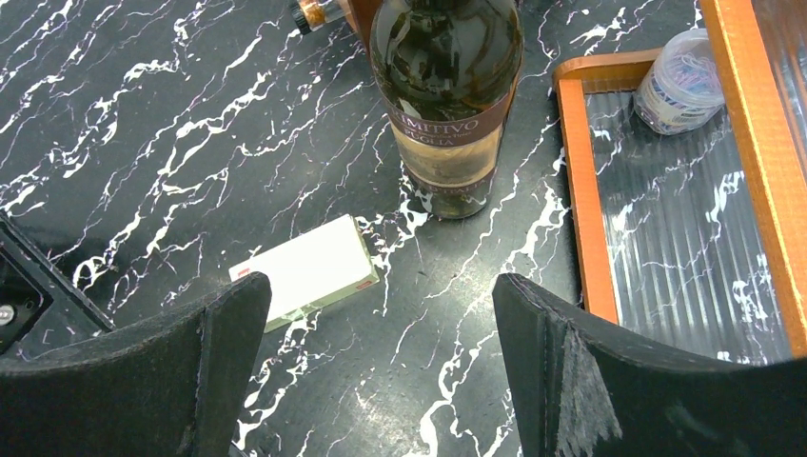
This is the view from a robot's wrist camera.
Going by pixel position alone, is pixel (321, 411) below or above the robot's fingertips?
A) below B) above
A)
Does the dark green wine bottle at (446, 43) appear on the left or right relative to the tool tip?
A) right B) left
A)
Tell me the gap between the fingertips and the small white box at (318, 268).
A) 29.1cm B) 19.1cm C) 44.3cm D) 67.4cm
B)
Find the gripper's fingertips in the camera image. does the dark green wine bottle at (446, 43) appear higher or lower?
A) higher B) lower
A)
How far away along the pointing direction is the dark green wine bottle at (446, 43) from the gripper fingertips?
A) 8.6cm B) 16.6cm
A)
